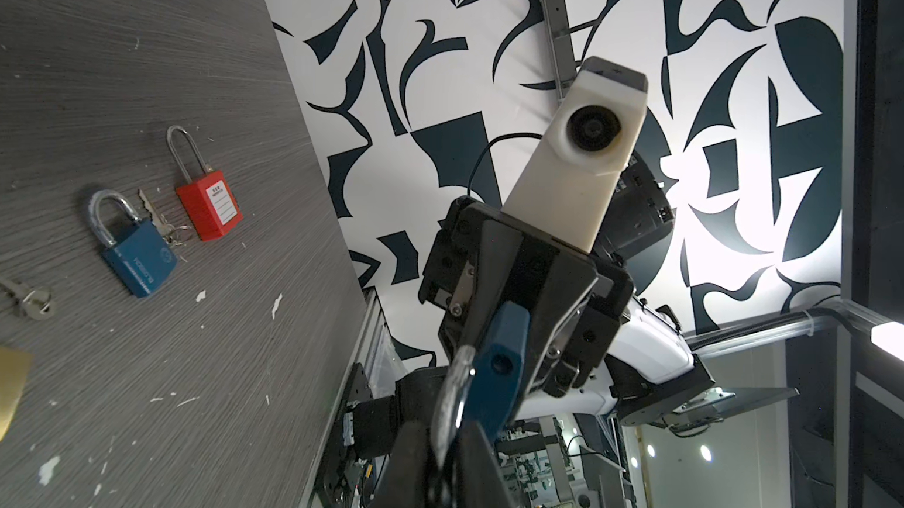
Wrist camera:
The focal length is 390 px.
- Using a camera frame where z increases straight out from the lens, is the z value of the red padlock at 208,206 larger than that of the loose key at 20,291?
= yes
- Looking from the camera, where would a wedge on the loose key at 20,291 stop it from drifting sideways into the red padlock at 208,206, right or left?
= right
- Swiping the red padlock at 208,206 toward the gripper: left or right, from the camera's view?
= right
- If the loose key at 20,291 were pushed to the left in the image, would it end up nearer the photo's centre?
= no
